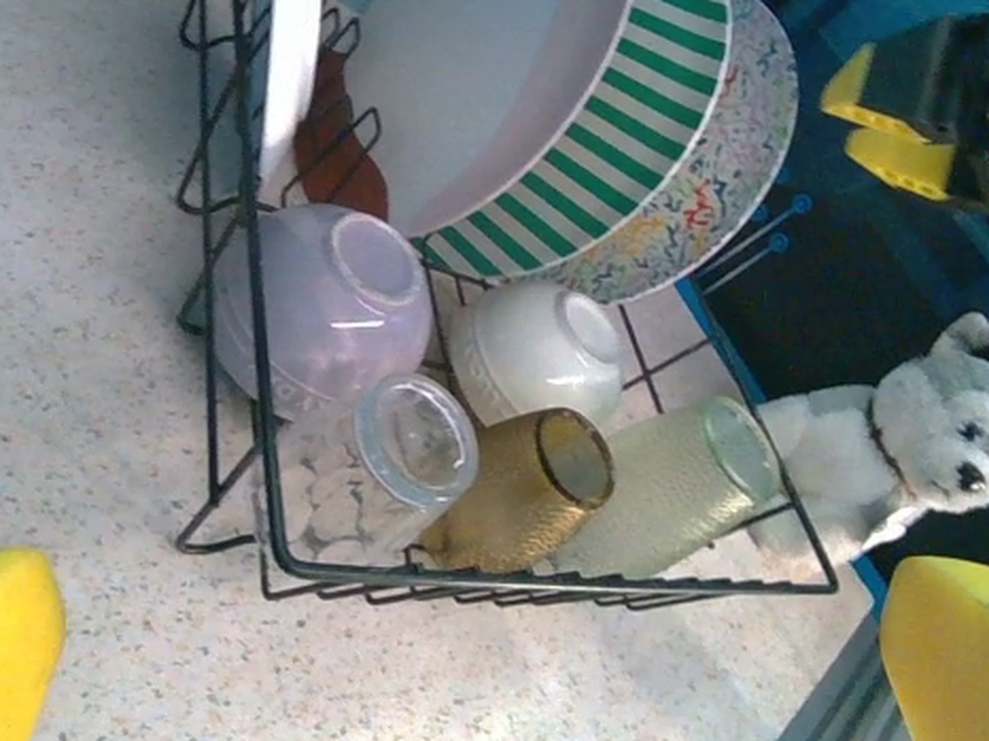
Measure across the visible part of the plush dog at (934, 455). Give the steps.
True size ≈ 10.6 cm
Edge pixels: (895, 367), (961, 513)
Size in pixels = √((961 - 895)² + (513 - 367)²) = 160 px
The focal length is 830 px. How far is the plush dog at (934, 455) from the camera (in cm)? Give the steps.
Distance = focal length · true size / size in pixels = 830 · 10.6 / 160 = 55.0 cm
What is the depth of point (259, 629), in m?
0.344
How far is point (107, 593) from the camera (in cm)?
31.3
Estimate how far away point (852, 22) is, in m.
0.759
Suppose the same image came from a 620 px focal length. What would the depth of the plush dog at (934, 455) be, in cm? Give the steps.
Distance = focal length · true size / size in pixels = 620 · 10.6 / 160 = 41.1 cm
